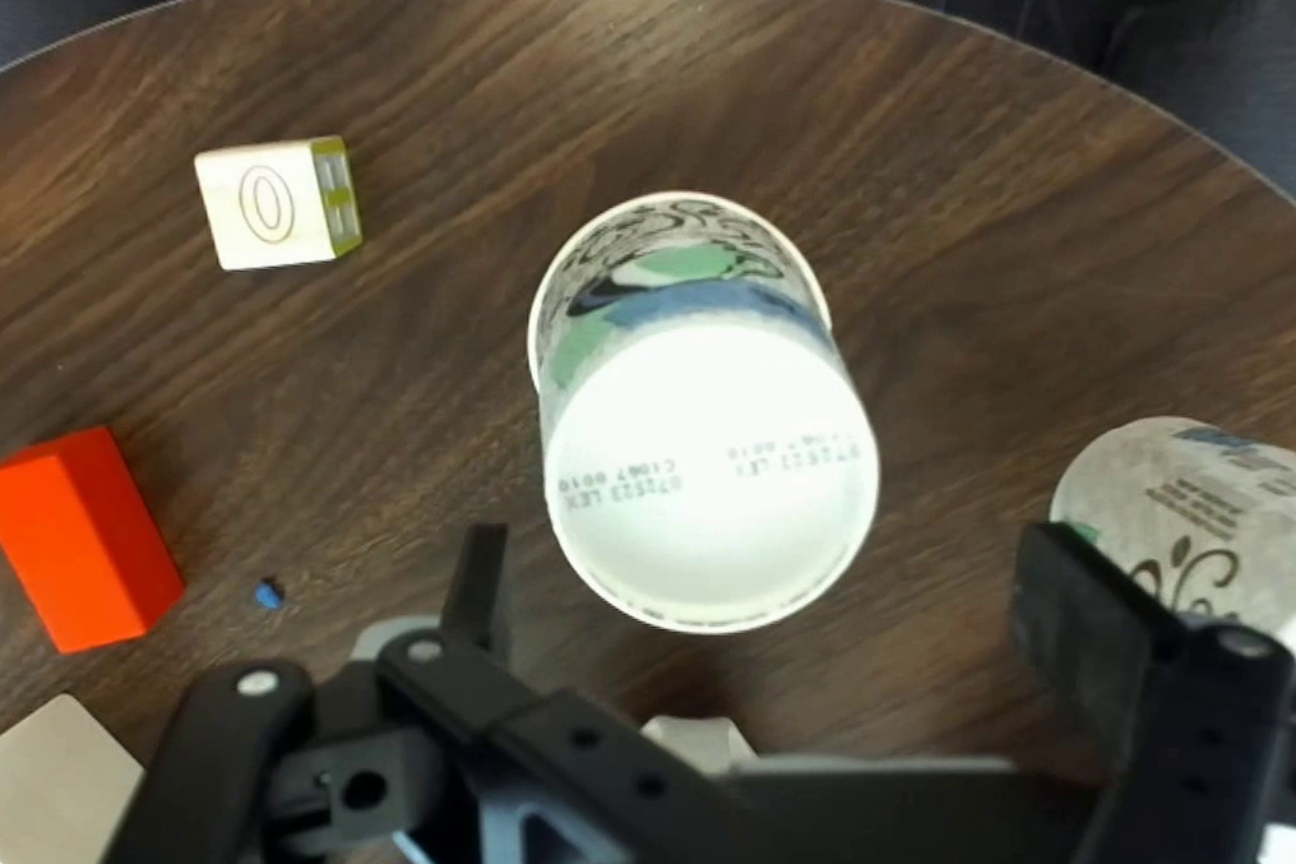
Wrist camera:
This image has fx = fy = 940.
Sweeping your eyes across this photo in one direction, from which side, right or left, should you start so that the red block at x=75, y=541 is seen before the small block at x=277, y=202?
left
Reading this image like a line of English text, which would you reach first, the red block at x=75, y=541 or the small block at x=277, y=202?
the red block
